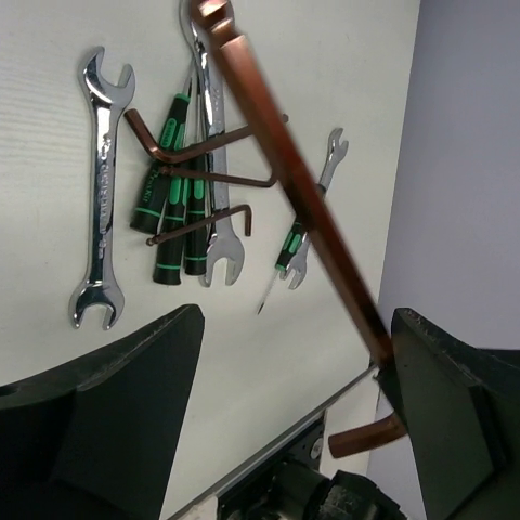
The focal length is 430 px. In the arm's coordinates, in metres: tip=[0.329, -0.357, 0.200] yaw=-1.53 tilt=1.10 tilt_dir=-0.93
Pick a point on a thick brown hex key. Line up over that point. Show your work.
Thick brown hex key: at (229, 48)
Where the gripper would land: (40, 239)
Offset right in the picture ≈ -0.023 m, ignoring height (the point only appears right of the landing spot because of the viewpoint)
Offset up in the picture ≈ 0.083 m
Picture right, in the arm's axes = (cos(yaw), sin(yaw)) = (cos(-1.53), sin(-1.53)) = (0.041, -0.999)
Picture up, in the arm's axes = (-sin(yaw), cos(yaw)) = (0.999, 0.041)
Move = offset right * picture right + offset up * picture up = -0.023 * (0.041, -0.999) + 0.083 * (0.999, 0.041) = (0.082, 0.026) m
Goal = tip + move = (0.329, -0.357) + (0.082, 0.026) = (0.411, -0.331) m
Distance to move = sqrt(0.082^2 + 0.026^2) = 0.086 m
Already lined up (within 0.02 m)? 0.086 >= 0.02, so no
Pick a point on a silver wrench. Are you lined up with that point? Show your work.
Silver wrench: at (108, 100)
Where the gripper would land: (40, 239)
Offset right in the picture ≈ 0.052 m
Offset up in the picture ≈ 0.073 m
Picture right, in the arm's axes = (cos(yaw), sin(yaw)) = (cos(-1.53), sin(-1.53)) = (0.041, -0.999)
Picture up, in the arm's axes = (-sin(yaw), cos(yaw)) = (0.999, 0.041)
Move = offset right * picture right + offset up * picture up = 0.052 * (0.041, -0.999) + 0.073 * (0.999, 0.041) = (0.075, -0.049) m
Goal = tip + move = (0.329, -0.357) + (0.075, -0.049) = (0.404, -0.406) m
Distance to move = sqrt(0.075^2 + (-0.049)^2) = 0.090 m
Lined up (within 0.02 m)? 0.090 >= 0.02, so no
